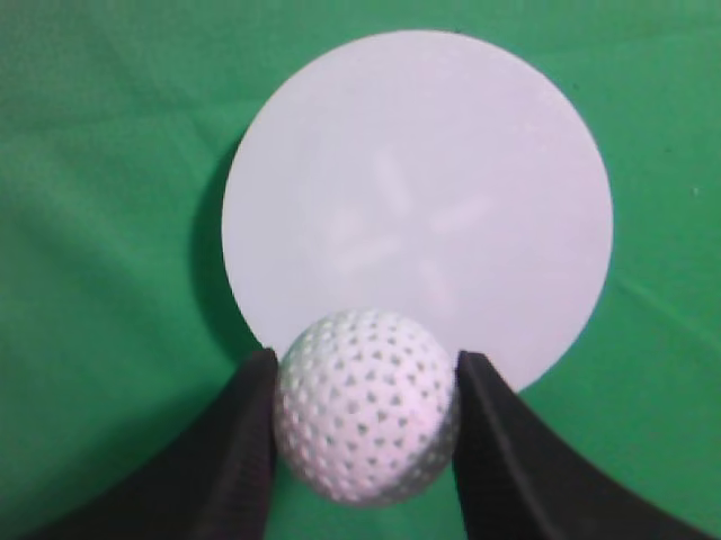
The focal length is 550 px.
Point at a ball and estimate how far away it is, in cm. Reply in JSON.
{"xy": [366, 408], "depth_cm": 10.0}
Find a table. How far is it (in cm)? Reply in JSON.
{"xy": [91, 226], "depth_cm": 20.7}
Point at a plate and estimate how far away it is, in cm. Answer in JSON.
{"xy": [452, 145], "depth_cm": 17.2}
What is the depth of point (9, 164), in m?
0.21
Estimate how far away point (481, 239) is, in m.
0.17
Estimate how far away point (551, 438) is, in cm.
8.6
